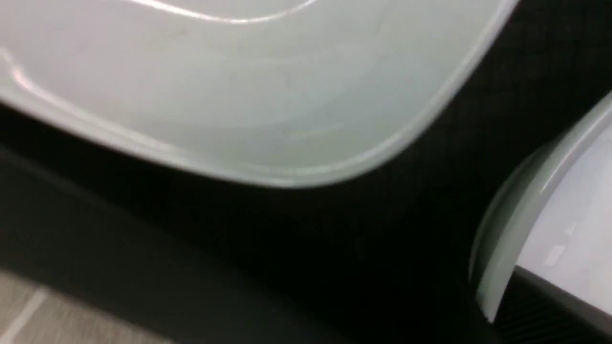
Depth-wise, the spot at pixel [442, 166] or the spot at pixel [95, 228]: which comes first?
Options: the spot at pixel [442, 166] | the spot at pixel [95, 228]
=> the spot at pixel [95, 228]
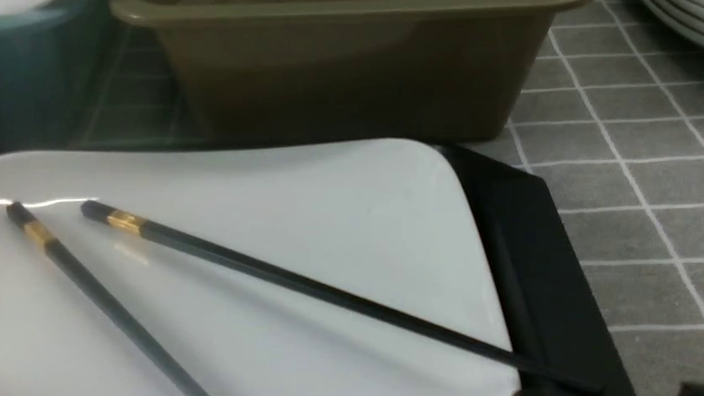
Depth-wise, the spot at pixel [545, 82] or the spot at pixel [59, 199]: which comes first?
Options: the spot at pixel [59, 199] | the spot at pixel [545, 82]
=> the spot at pixel [59, 199]
